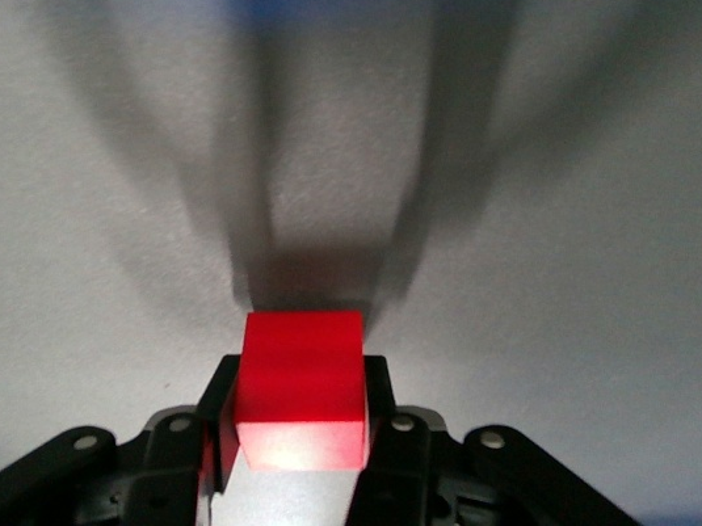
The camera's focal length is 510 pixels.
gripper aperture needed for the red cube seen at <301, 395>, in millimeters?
34 mm

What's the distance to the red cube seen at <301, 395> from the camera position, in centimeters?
13.3 cm

